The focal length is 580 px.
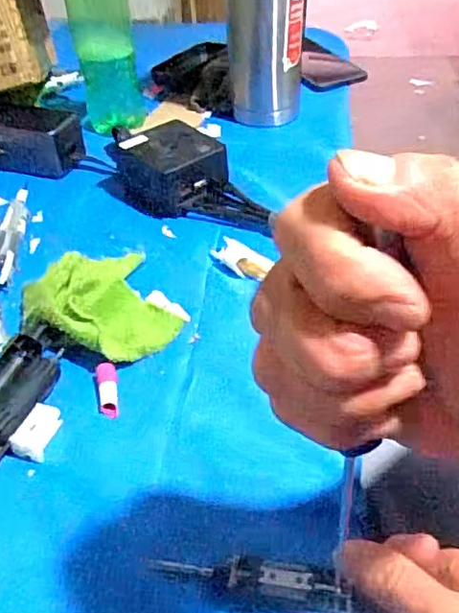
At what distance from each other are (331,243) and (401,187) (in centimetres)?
2.2

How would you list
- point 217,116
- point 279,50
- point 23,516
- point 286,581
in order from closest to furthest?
point 286,581
point 23,516
point 279,50
point 217,116

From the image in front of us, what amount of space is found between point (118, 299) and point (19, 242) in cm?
11.9

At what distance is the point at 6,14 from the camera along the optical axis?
0.53 metres

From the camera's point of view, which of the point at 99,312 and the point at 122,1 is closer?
the point at 99,312

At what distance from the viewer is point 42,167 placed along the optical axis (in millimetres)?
574

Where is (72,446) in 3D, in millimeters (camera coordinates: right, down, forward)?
(-91, 81, 347)

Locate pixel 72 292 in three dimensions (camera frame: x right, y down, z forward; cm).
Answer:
(-11.4, -1.1, 42.7)

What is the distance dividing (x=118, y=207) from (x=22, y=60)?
16.7 cm

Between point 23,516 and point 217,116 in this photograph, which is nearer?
point 23,516

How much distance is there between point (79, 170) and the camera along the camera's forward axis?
22.66 inches

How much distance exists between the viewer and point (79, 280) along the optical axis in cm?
43.4

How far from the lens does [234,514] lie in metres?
0.31

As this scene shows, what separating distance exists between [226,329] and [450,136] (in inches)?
61.44

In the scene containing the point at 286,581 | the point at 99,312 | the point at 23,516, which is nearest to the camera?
the point at 286,581

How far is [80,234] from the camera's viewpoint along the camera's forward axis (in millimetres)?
501

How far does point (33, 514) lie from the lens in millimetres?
317

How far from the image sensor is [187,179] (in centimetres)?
50.6

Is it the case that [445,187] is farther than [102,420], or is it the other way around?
[102,420]

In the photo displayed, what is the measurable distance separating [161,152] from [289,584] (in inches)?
14.42

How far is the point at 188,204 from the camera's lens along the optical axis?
513 millimetres

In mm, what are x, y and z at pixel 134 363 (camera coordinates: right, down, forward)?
(-62, 37, 388)

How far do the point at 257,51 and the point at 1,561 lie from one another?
0.52 metres
